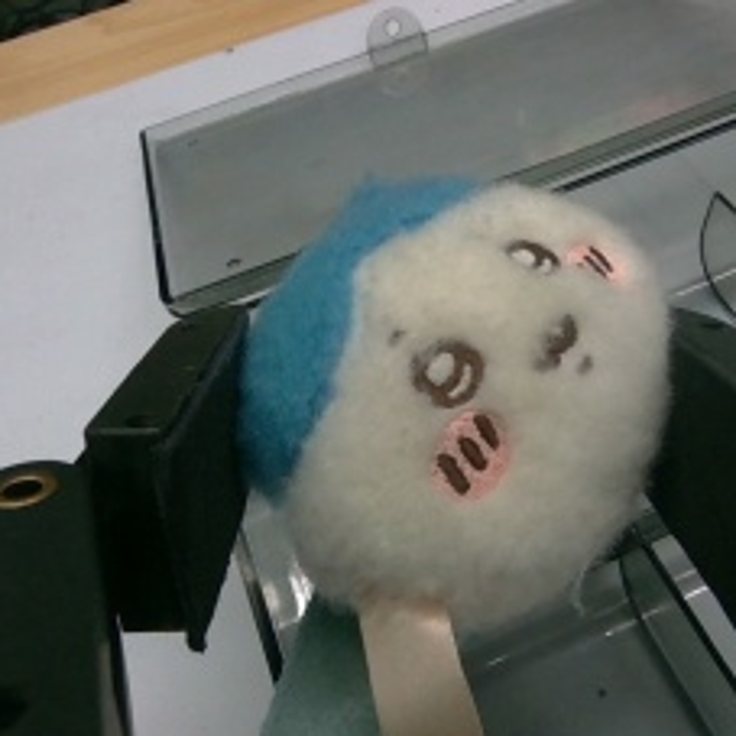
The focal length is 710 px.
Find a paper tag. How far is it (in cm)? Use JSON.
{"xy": [419, 682], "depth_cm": 7.6}
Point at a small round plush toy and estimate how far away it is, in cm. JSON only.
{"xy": [468, 397], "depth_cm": 7.6}
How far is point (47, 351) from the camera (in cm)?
19.3
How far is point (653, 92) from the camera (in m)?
0.17
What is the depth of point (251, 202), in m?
0.18
